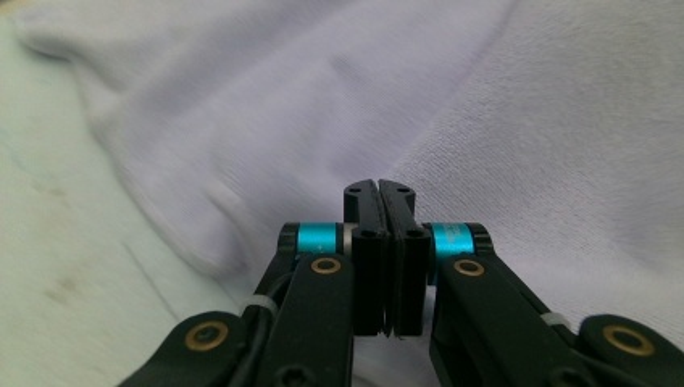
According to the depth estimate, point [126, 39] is 24 centimeters from the camera.
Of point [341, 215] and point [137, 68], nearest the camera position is point [341, 215].
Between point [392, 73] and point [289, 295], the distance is 16 centimeters.
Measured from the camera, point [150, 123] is 19 centimeters away.
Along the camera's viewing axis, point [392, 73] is 19 centimeters out.
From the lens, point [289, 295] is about 6 centimeters away.
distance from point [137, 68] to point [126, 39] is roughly 4 centimeters
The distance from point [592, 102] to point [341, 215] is 12 centimeters.
